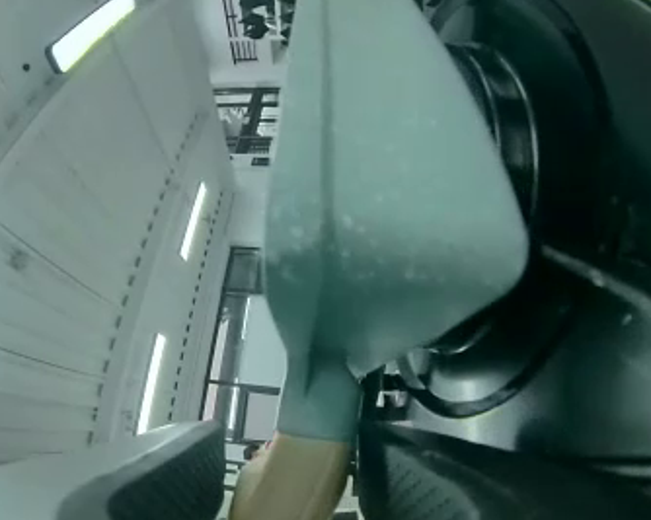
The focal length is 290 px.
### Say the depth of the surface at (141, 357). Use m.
2.726 meters.

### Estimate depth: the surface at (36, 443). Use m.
1.295 meters.

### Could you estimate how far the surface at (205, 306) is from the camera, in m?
4.202 meters.

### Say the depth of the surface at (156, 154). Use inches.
118.7 inches.

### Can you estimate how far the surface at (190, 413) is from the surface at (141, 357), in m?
1.592 meters.

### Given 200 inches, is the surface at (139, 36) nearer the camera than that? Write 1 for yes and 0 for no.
1

